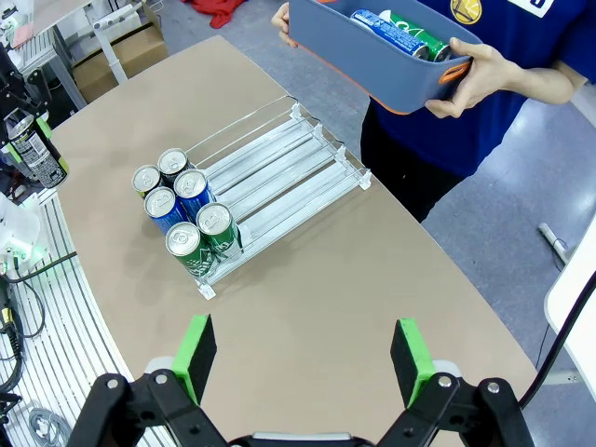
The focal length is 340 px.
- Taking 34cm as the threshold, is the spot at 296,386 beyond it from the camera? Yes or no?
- Yes
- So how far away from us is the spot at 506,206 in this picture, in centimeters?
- 162.5cm
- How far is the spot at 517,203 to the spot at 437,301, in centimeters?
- 150.4cm
